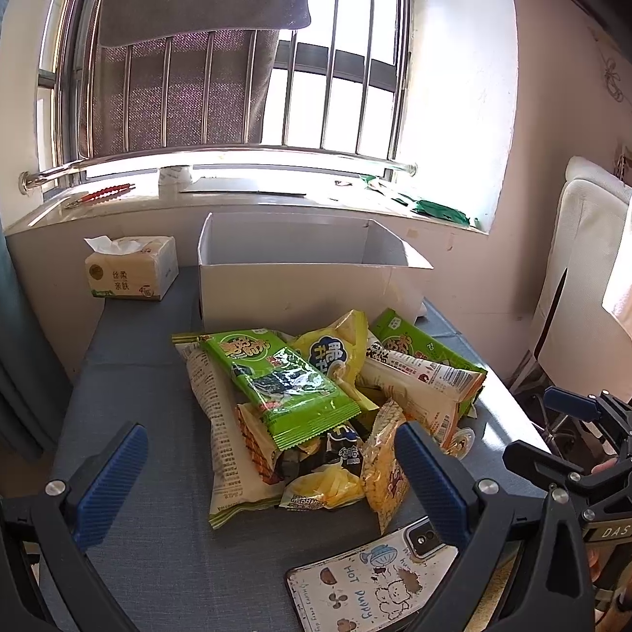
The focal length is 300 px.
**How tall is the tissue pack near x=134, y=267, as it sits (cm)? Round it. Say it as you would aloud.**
Nine centimetres.

